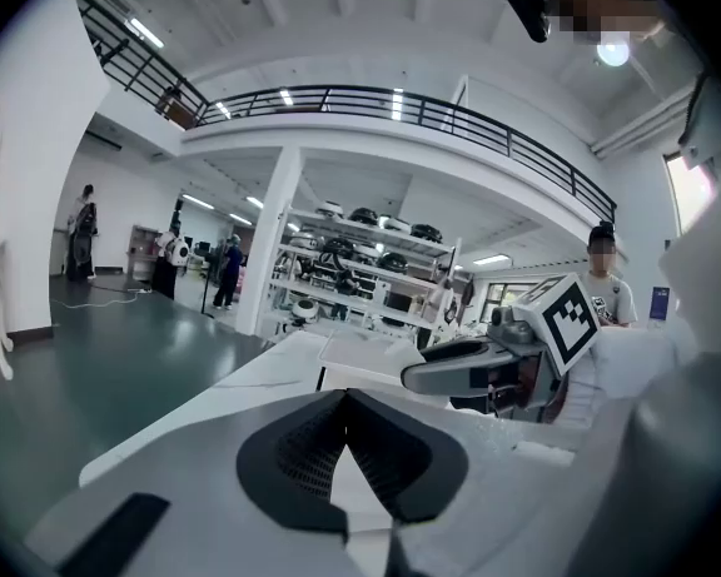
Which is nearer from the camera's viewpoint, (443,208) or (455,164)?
(455,164)

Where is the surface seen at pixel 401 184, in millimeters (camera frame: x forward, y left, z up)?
(2761, -656, 1638)

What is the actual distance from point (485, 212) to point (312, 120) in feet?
9.091

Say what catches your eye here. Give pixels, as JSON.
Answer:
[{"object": "small blue panel", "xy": [659, 302]}]

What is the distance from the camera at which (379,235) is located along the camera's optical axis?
2167 millimetres

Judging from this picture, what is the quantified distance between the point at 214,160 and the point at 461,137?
4234mm

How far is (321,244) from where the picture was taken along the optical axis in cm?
217.2

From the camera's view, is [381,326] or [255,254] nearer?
[255,254]

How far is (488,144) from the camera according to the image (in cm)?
194.8

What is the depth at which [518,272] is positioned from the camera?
15.028ft

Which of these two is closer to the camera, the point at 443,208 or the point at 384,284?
the point at 443,208

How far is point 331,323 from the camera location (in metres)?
2.543

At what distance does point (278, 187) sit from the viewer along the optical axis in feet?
6.293

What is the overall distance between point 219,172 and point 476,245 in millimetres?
5870

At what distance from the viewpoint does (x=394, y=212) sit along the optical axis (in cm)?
382.1

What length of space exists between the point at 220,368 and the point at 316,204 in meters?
3.838

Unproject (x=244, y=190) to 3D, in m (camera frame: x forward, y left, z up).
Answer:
(4.065, 2.943, 2.554)

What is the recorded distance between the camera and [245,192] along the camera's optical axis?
4132 mm
